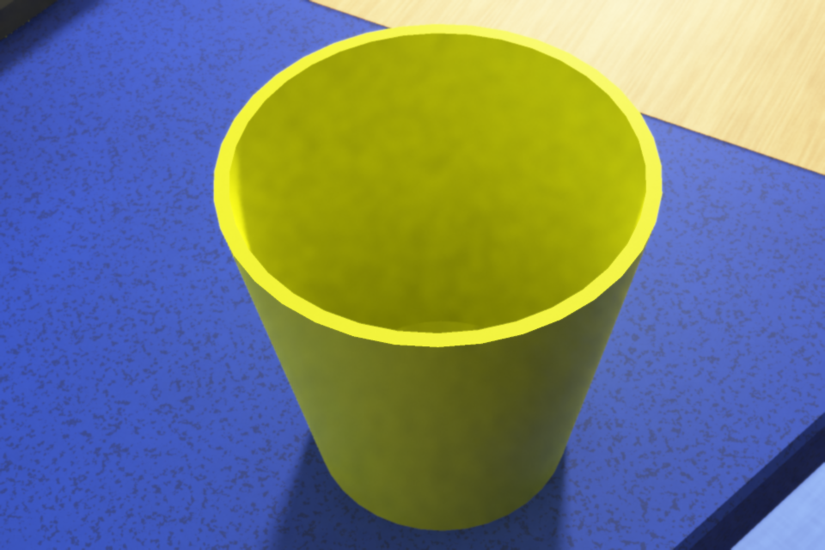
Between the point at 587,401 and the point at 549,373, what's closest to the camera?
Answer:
point at 549,373
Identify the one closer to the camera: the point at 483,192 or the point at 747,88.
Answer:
point at 483,192
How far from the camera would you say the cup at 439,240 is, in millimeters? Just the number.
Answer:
333
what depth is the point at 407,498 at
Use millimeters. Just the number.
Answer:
302
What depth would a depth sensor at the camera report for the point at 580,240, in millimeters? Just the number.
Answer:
306
